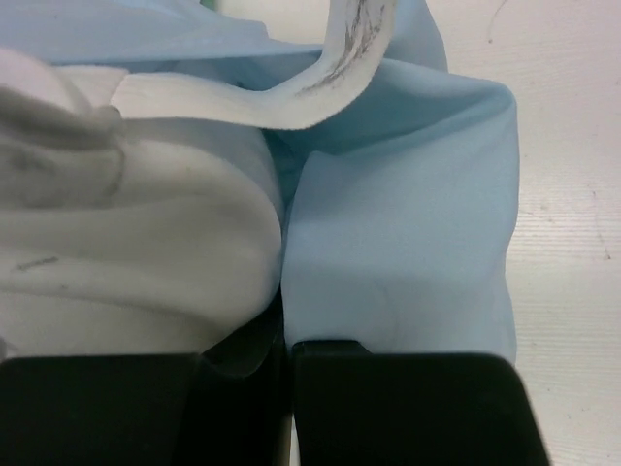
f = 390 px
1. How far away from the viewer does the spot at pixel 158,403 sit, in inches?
1.2 in, roughly.
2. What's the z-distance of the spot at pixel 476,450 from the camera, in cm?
Looks like 2.9 cm.
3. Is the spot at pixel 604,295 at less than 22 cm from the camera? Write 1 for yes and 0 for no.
0
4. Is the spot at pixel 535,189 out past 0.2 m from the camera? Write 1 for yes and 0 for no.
1
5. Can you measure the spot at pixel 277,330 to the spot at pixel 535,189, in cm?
Around 33.9 cm, point to point.
